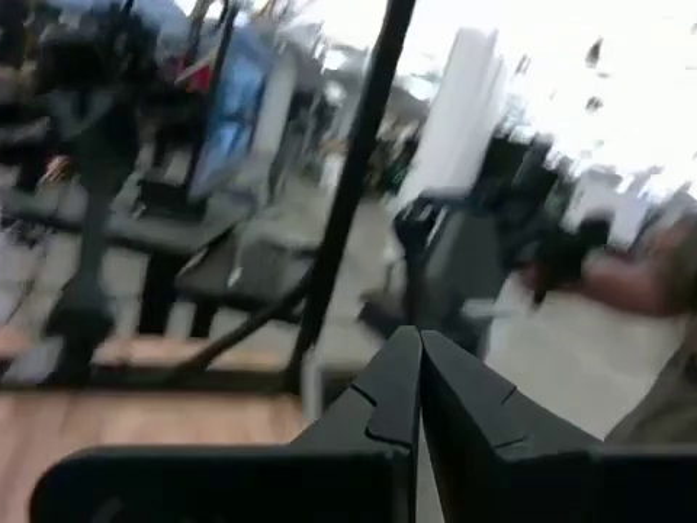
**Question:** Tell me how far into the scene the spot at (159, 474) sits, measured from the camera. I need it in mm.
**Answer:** 36 millimeters

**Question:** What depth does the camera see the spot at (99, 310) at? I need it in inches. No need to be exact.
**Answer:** 28 inches

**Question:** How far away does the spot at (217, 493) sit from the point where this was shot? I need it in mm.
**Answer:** 36 millimeters

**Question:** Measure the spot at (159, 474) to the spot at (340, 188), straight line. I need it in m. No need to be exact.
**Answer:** 0.77 meters

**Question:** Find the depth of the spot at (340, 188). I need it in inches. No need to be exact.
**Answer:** 31 inches

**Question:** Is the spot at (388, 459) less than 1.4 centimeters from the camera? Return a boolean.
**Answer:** False

